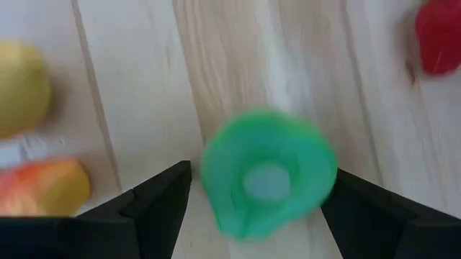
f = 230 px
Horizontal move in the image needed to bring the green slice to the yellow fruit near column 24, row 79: left.
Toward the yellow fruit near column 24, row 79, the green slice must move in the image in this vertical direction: up.
